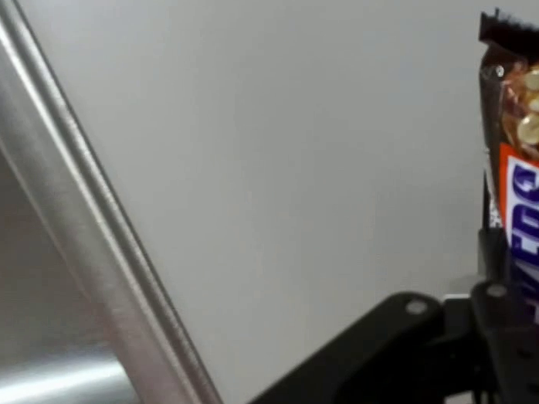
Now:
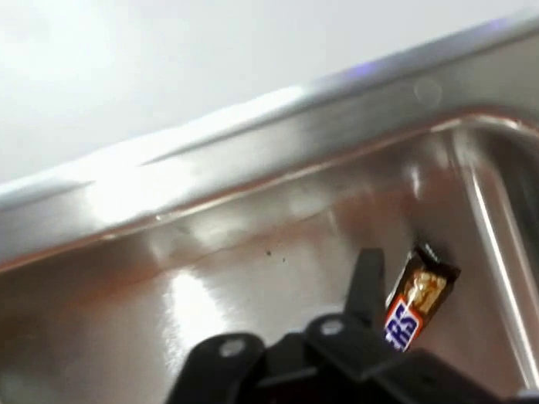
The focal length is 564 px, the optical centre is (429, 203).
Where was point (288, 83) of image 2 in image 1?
out of view
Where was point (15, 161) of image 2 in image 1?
out of view
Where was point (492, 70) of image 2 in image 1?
out of view
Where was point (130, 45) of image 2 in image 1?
out of view
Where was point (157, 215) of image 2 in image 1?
out of view
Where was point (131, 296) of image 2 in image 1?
out of view
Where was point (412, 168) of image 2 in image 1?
out of view
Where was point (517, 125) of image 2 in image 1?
out of view
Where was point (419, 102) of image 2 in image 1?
out of view
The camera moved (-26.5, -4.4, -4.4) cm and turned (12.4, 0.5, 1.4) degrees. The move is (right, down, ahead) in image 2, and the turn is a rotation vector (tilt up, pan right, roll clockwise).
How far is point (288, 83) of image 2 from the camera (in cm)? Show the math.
Match in image 1: out of view, so can't triangulate
Depth: about 24.8 cm
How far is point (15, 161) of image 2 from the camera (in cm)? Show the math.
Match in image 1: out of view, so can't triangulate
Depth: about 25.0 cm
